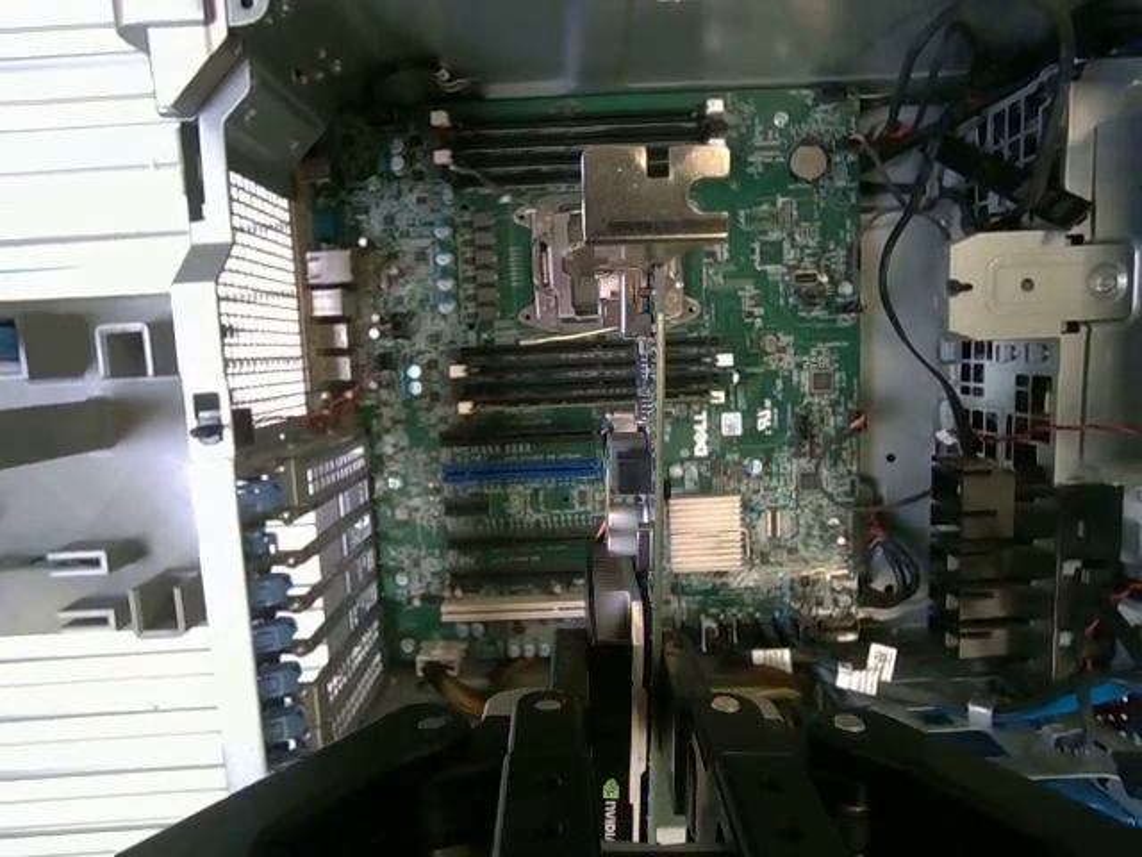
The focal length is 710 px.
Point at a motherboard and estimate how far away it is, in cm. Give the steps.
Position in the image: (513, 366)
Endpoints: (357, 385), (860, 364)
Span in the image = sqrt((860 - 357)^2 + (385 - 364)^2) = 503 px
Actual span: about 28.8 cm
Depth = focal length * actual span / span in the image = 710 * 28.8 / 503 = 40.7 cm
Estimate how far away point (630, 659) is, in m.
0.156
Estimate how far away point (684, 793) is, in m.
0.114
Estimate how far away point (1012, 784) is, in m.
0.091
